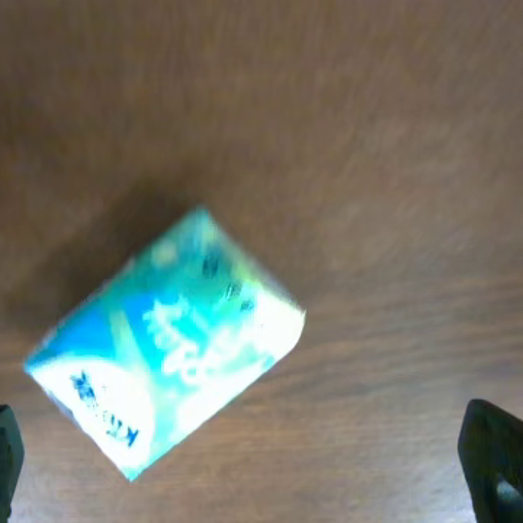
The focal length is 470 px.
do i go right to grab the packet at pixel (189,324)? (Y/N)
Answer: N
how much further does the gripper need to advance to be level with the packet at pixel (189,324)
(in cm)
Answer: 4.9
